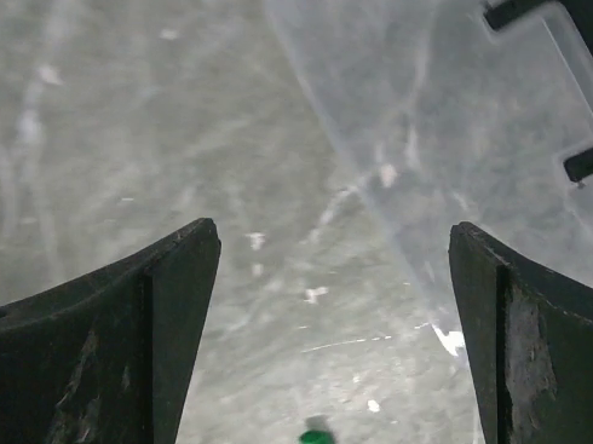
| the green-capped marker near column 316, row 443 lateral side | left |
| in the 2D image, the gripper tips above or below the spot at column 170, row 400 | above |
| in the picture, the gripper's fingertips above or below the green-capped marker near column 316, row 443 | above |
